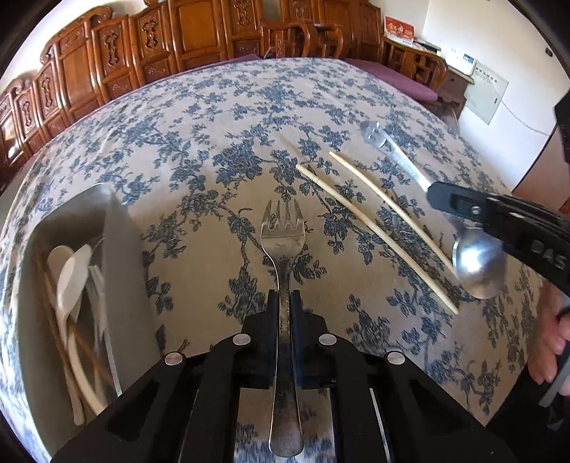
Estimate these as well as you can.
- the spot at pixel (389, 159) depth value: 0.228 m
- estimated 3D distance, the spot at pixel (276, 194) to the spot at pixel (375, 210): 0.089 m
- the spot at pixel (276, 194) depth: 0.188 m
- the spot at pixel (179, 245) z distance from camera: 0.158 m
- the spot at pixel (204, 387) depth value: 0.053 m
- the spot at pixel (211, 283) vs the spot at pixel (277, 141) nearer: the spot at pixel (211, 283)
